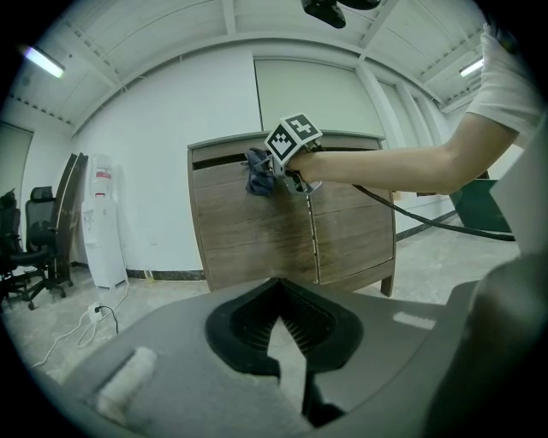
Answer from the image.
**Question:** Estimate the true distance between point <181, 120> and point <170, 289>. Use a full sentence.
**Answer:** A string stretched from point <181, 120> to point <170, 289> would measure 143.9 centimetres.

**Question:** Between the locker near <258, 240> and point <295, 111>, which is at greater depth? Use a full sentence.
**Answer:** Between the locker near <258, 240> and point <295, 111>, the object deeper in the scene is point <295, 111>.

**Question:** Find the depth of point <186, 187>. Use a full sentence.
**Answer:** In camera coordinates, point <186, 187> has a depth of 88.2 centimetres.

